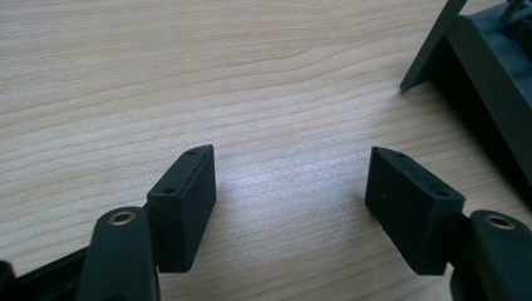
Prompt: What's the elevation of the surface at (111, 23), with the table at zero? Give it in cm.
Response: 0.0

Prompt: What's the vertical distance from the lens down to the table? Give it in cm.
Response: 10.5

